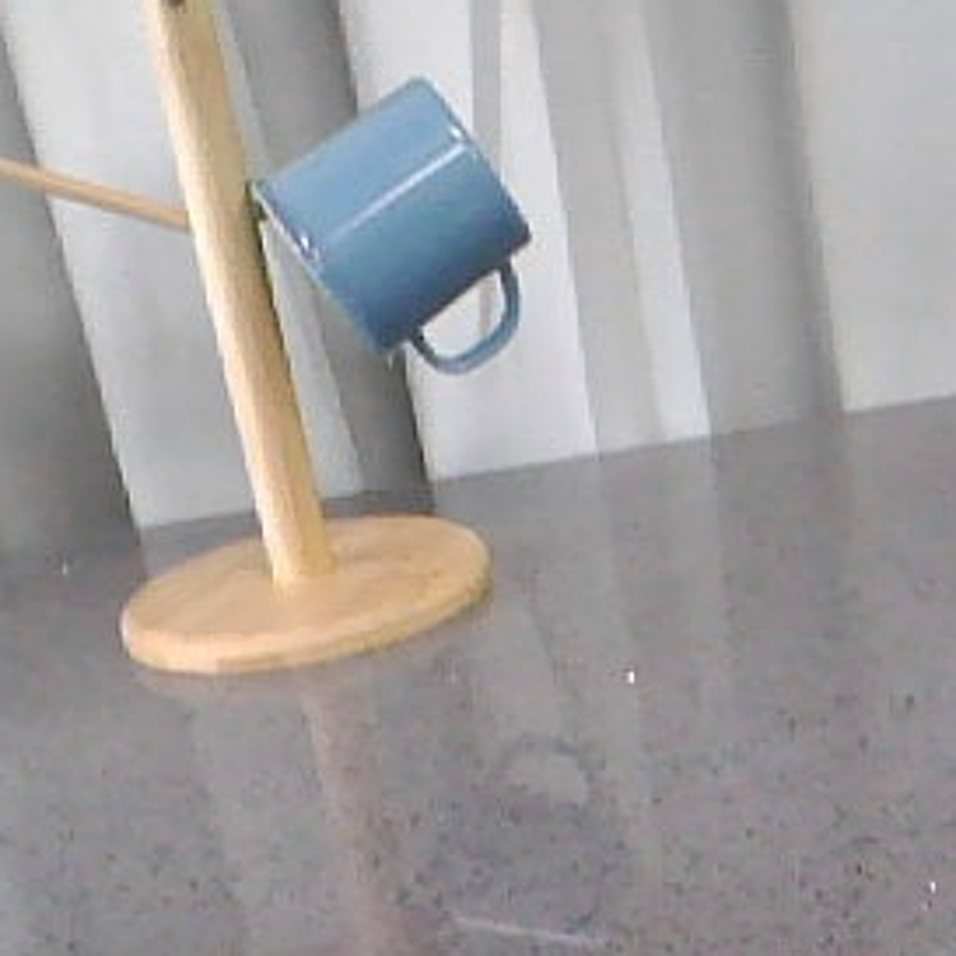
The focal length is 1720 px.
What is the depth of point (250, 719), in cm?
52.6
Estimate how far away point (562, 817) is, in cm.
42.8
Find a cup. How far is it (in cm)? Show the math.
Pixel: (393, 215)
Opposite edges: (334, 298), (500, 180)
Apparent span = sqrt((500 - 334)^2 + (298 - 180)^2) = 204 px
Actual span: about 6.7 cm
Distance = focal length * actual span / apparent span = 1720 * 6.7 / 204 = 56.5 cm
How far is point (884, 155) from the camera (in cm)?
71.9
